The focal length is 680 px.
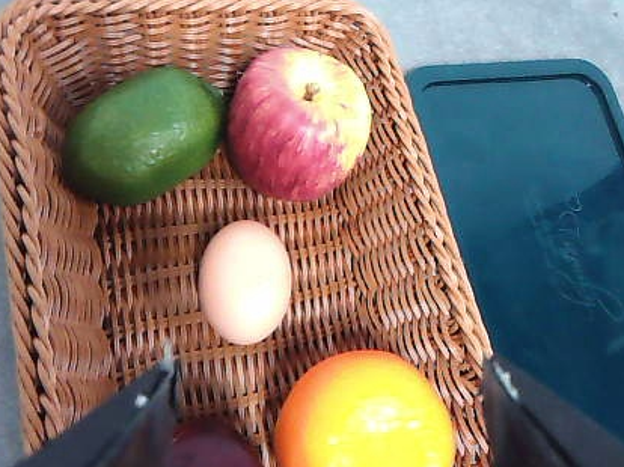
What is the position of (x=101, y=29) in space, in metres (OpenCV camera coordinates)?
(-0.103, -0.100, 0.337)

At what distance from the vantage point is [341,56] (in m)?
0.380

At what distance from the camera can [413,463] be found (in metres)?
0.282

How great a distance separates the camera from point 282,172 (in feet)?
1.081

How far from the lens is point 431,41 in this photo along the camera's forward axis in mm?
459

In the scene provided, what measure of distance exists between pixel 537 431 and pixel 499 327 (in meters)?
0.305

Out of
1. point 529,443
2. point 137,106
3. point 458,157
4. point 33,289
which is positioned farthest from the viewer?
point 458,157

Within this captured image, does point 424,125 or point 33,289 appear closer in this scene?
point 33,289

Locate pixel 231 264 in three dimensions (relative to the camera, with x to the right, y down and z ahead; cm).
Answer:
(-3.7, 1.4, 31.6)

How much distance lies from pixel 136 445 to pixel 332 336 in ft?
0.857

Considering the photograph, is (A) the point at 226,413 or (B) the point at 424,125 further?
(B) the point at 424,125

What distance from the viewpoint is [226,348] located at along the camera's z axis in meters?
0.340

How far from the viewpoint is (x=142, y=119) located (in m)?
0.310

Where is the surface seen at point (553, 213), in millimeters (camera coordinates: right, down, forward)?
(154, -13, 432)

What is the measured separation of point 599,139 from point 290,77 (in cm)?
25.1

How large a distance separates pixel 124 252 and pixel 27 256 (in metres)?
0.068

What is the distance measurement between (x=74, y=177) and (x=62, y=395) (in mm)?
101

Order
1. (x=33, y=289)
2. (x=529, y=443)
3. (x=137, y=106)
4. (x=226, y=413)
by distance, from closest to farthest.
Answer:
1. (x=529, y=443)
2. (x=33, y=289)
3. (x=137, y=106)
4. (x=226, y=413)

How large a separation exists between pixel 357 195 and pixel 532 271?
12.3 centimetres

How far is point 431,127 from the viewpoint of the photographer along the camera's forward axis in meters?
0.430

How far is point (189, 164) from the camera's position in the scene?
32.9 cm

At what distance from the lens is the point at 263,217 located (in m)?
0.370

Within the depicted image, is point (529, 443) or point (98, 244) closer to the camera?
point (529, 443)
